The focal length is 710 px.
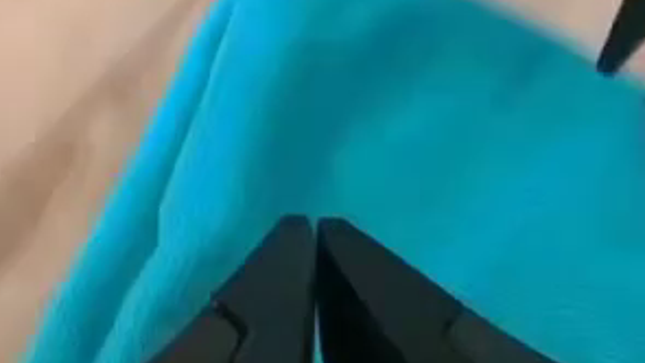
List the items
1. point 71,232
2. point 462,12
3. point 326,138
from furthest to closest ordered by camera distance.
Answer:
point 462,12 → point 326,138 → point 71,232

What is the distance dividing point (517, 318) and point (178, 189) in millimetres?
90

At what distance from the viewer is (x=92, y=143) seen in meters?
0.154

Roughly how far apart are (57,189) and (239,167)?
0.040 meters

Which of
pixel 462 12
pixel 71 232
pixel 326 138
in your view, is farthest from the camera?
pixel 462 12

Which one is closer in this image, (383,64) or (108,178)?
(108,178)

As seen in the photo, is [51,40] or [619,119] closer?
[51,40]

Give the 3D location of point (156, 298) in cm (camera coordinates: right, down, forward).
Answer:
(-3.5, 2.4, 14.6)

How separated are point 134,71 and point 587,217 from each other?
125 millimetres

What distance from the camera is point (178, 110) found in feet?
0.523

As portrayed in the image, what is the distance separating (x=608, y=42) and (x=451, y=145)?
0.044m

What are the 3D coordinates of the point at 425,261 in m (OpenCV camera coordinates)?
(0.024, 0.019, 0.176)

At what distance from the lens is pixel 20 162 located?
147mm

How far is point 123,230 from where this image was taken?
14.9 centimetres

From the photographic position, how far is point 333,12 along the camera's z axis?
178 mm

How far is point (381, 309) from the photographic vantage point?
3.00 inches

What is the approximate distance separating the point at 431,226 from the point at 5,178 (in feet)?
0.329

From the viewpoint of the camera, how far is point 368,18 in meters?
0.182

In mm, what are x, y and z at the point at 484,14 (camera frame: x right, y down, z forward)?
(44, -46, 198)

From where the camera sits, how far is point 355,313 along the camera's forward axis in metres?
0.081

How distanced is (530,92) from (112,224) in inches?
4.64

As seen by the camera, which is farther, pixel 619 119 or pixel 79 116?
pixel 619 119

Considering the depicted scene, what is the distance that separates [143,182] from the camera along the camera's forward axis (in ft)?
0.501
